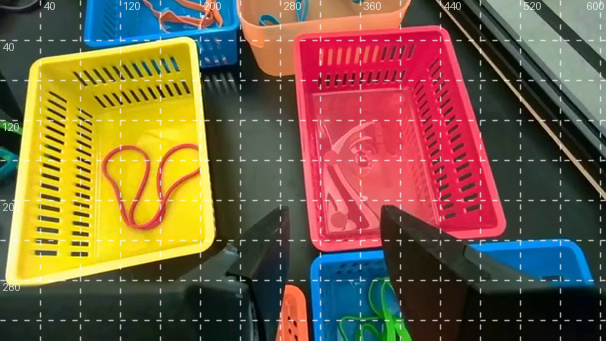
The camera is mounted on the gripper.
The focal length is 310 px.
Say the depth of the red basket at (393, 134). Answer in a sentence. It's roughly 10.1 inches from the lens.
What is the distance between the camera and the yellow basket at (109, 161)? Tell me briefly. Around 9.7 inches.
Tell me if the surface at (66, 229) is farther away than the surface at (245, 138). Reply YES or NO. NO
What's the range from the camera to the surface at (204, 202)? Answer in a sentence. I'd say 7.1 inches.
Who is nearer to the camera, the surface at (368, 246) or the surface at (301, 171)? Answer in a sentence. It looks like the surface at (368, 246) is nearer.
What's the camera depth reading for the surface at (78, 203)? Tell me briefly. Maybe 8.7 inches.
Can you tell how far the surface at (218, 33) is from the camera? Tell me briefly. Around 8.9 inches.
